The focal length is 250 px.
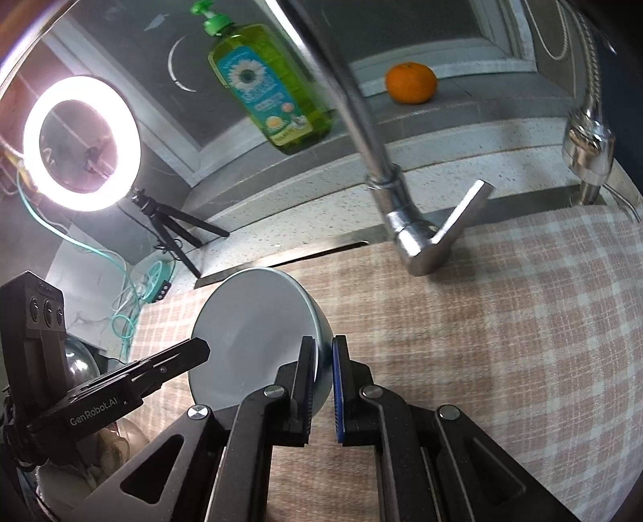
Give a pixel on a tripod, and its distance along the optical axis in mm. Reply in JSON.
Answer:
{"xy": [158, 218], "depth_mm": 368}

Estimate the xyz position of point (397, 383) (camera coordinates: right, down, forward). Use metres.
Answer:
(0.060, 0.084, 0.180)

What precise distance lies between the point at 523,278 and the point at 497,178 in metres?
0.167

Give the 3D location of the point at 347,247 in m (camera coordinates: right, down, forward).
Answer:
(0.030, -0.039, 0.310)

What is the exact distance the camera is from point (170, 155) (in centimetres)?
43.5

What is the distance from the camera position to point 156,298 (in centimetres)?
50.0

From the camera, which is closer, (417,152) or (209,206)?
(417,152)

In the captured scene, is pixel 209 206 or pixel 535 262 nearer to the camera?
pixel 535 262

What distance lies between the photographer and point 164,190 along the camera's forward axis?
449mm

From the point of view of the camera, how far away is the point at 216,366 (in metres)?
0.159

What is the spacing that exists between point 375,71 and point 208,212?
1.340 ft

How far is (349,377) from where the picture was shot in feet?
0.287

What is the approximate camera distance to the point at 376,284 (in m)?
0.232

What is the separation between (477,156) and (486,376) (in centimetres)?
30.1

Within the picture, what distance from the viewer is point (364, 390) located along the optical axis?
0.078m

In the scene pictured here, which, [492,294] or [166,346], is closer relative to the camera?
[492,294]

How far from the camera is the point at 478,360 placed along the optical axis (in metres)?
0.157
